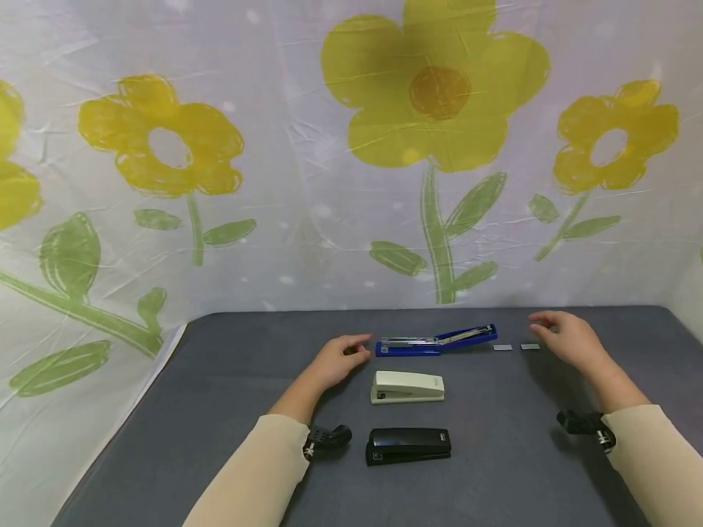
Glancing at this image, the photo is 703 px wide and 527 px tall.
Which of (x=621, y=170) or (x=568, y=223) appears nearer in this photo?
(x=621, y=170)

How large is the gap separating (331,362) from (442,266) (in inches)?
10.90

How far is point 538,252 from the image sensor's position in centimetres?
61.4

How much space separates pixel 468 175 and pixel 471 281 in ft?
0.85

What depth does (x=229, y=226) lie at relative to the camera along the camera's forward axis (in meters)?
0.61

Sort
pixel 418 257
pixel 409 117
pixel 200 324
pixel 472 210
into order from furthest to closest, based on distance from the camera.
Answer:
pixel 200 324 > pixel 418 257 > pixel 472 210 > pixel 409 117

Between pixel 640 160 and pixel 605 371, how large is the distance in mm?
356

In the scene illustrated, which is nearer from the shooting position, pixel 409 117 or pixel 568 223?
pixel 409 117

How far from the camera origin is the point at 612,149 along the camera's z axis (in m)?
0.47

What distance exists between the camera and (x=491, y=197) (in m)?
0.55

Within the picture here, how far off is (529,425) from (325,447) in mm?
307

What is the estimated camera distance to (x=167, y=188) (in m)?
0.56

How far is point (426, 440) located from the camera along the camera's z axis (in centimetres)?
47.7

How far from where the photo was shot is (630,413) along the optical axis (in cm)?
37.4

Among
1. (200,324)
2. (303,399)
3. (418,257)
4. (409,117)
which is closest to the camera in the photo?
(409,117)

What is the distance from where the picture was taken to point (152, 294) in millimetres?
653

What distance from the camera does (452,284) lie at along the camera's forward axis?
0.69m

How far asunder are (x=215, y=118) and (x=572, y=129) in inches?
18.90

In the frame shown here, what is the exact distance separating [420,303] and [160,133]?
1.760 feet

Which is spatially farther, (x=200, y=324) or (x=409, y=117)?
(x=200, y=324)

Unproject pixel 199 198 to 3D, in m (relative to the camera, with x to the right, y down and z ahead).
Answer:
(-0.226, -0.109, 0.571)

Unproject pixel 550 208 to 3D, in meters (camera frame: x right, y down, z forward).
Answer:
(0.331, -0.102, 0.548)

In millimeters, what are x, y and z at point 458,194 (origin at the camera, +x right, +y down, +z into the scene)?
(168, -120, 534)
